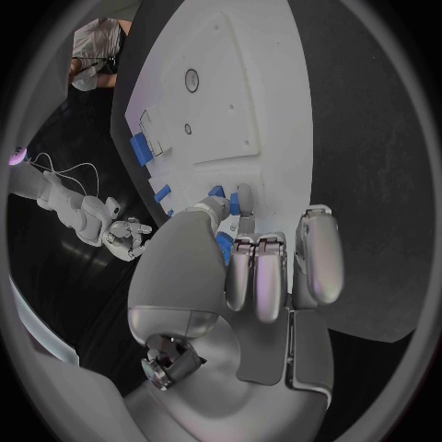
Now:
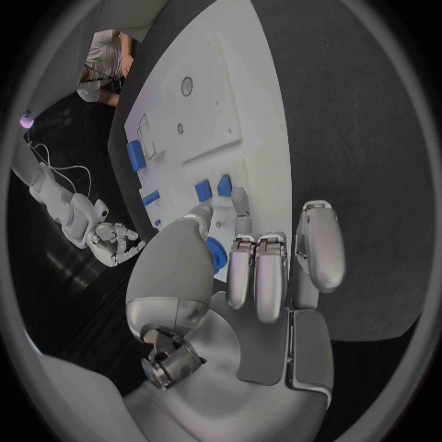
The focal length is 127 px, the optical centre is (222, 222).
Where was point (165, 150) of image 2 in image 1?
[172, 146]
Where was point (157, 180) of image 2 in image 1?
[166, 173]
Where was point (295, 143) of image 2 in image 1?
[320, 166]
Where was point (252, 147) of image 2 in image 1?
[272, 162]
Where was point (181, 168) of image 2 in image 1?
[192, 167]
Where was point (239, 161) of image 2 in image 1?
[257, 176]
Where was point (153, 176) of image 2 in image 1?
[162, 169]
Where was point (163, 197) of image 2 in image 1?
[174, 192]
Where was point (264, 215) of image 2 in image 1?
[280, 226]
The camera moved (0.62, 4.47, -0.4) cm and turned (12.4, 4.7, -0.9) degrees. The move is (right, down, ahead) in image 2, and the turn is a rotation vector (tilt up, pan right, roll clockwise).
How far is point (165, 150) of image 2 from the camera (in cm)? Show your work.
Match in image 1: (172, 146)
Lens distortion: too large to triangulate
Depth ≈ 20.5 cm
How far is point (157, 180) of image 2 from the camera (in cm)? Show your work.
Match in image 1: (166, 173)
Lens distortion: too large to triangulate
Depth ≈ 26.1 cm
